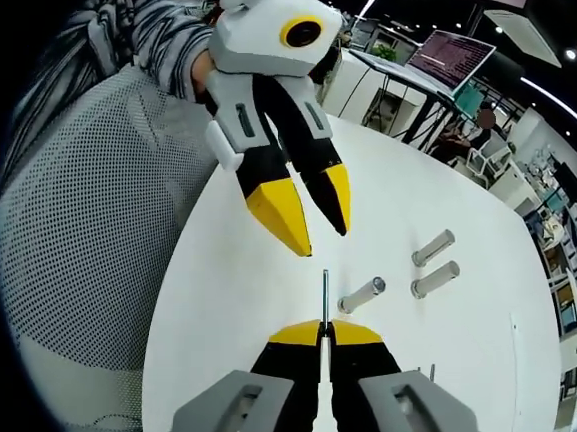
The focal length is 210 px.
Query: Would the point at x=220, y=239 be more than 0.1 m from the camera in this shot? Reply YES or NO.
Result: YES
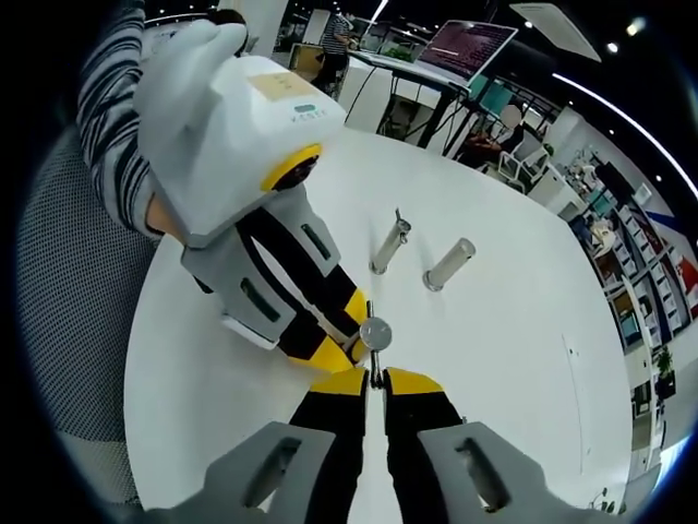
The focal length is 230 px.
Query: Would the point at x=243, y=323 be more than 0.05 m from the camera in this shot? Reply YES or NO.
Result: YES
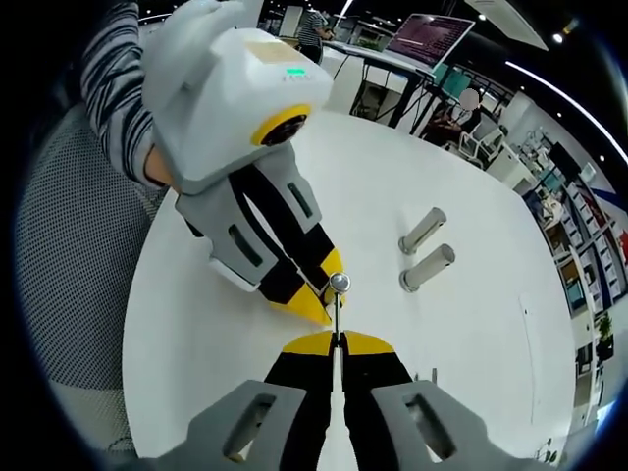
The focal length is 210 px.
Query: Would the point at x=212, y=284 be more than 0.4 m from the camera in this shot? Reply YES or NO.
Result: NO
